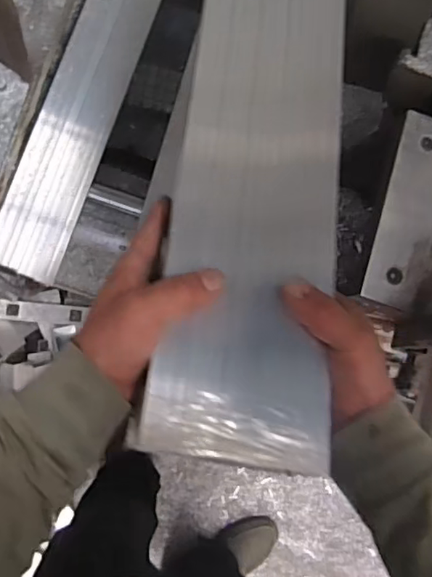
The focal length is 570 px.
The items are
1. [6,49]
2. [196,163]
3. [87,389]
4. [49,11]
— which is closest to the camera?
[87,389]

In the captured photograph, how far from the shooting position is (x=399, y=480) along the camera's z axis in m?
0.397

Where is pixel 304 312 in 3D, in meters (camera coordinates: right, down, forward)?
(0.061, 0.016, 0.405)

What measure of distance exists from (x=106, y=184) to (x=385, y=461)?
587 mm

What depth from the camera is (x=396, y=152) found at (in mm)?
530

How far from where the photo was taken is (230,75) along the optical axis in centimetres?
47.2

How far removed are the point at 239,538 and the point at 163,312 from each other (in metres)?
1.094

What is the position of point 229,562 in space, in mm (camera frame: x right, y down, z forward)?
(26, 590, 1289)

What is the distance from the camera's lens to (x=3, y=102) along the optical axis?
26.89 inches

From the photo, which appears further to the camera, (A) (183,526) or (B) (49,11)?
(A) (183,526)

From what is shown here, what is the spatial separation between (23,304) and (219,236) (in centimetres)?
86.4

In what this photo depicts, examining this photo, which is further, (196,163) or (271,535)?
(271,535)

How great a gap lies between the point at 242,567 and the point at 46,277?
865 mm

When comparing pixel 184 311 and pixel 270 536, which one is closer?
pixel 184 311

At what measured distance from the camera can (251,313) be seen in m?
0.413

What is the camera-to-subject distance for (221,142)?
1.480 ft

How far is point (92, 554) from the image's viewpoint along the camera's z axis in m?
0.672

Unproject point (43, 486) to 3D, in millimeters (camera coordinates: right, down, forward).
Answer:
(-112, 127, 369)

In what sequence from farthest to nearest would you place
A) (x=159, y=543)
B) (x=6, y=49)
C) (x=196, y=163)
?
(x=159, y=543)
(x=6, y=49)
(x=196, y=163)

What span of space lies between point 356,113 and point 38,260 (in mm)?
480

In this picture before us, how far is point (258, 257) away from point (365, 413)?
0.427ft

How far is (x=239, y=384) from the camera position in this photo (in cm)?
39.7

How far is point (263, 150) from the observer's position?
453 millimetres
